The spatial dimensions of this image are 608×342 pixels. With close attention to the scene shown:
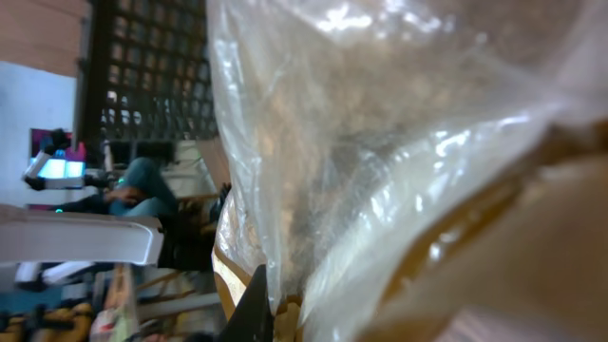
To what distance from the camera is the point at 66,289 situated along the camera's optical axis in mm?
2596

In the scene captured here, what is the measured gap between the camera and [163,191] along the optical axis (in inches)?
84.54

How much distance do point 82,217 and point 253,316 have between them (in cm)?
42.9

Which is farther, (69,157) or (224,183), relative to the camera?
(69,157)

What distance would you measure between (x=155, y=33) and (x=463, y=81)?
0.447 meters

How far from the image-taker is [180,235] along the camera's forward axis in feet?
1.498

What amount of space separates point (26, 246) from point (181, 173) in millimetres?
3375

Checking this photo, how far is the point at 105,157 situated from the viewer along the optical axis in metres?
2.496

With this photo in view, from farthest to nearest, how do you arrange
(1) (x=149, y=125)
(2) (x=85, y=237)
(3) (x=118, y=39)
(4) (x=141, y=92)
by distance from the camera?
(1) (x=149, y=125), (4) (x=141, y=92), (3) (x=118, y=39), (2) (x=85, y=237)

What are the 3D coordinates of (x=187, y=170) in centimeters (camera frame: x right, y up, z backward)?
(-128.7, -0.8, -348.6)

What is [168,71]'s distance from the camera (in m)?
0.520

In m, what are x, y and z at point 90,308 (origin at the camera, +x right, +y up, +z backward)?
(-1.634, -1.075, -2.367)

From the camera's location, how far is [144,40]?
47.3cm

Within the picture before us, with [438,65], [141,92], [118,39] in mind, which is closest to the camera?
[438,65]

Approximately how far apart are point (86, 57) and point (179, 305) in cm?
179.8

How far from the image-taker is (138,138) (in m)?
0.563

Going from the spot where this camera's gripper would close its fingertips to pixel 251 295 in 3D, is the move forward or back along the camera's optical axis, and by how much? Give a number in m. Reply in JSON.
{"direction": "back", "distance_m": 0.026}

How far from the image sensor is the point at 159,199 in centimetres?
210.3

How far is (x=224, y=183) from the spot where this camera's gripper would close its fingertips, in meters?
0.602

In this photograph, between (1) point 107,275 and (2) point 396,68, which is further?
(1) point 107,275

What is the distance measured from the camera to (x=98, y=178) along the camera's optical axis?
2.271m

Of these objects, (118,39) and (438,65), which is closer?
(438,65)

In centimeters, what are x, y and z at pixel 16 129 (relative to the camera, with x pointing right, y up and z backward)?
(-314.3, 44.3, -337.1)

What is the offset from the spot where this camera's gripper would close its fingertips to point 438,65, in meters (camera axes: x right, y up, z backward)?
(0.107, 0.117, -0.144)

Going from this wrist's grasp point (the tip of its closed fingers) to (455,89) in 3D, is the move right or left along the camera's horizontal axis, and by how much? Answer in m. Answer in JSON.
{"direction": "right", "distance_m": 0.121}

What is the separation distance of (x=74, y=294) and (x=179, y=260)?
2.876 m

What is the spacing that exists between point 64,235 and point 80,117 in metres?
0.204
